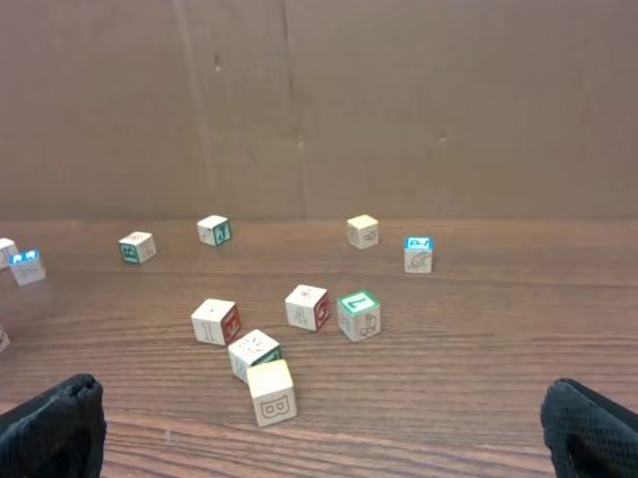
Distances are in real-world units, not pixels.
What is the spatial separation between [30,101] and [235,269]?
1.461 ft

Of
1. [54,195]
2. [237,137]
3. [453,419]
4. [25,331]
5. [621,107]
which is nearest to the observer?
[453,419]

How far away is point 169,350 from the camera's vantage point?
0.406m

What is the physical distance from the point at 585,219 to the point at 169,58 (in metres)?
0.597

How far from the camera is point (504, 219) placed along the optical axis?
591 mm

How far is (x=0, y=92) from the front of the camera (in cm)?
68.7

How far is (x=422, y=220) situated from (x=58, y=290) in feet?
1.538

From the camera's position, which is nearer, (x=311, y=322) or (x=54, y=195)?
(x=311, y=322)

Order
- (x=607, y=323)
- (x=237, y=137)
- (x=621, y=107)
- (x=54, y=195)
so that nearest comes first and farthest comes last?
(x=607, y=323)
(x=621, y=107)
(x=237, y=137)
(x=54, y=195)

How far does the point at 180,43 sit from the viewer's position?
583mm

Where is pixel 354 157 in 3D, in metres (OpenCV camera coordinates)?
(0.050, -0.112, 0.598)

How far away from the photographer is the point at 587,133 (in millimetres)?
523

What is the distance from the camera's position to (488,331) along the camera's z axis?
38.5cm

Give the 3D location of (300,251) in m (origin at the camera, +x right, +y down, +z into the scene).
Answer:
(-0.022, 0.016, 0.559)

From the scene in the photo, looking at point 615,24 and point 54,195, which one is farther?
point 54,195

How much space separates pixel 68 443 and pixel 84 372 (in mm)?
355

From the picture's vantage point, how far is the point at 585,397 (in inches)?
3.15

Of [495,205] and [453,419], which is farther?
[495,205]

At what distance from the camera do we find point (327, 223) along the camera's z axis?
0.631 metres

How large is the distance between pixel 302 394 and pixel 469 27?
44.3 cm

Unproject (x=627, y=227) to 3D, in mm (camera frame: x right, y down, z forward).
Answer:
(390, -15, 536)

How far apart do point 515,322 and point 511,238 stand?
6.95 inches

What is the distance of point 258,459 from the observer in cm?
29.3
